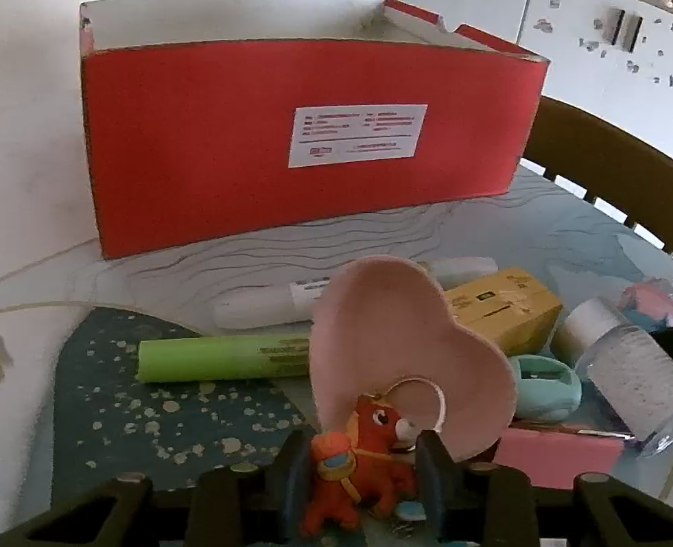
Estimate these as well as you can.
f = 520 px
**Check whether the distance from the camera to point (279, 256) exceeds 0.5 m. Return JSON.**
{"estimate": false}

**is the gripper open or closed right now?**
open, fingers apart

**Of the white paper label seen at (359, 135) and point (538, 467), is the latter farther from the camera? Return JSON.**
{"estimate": false}

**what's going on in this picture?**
a gripper has its fingers on either side of a small orange-red horse keychain on a cluttered table, with a pink heart-shaped dish, a green tube, a yellow box and a big red cardboard box behind it.

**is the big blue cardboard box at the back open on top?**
the big box at the back is red, not blue, and its top is open.

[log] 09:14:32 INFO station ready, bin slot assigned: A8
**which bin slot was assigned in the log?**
the assigned bin slot is A8.

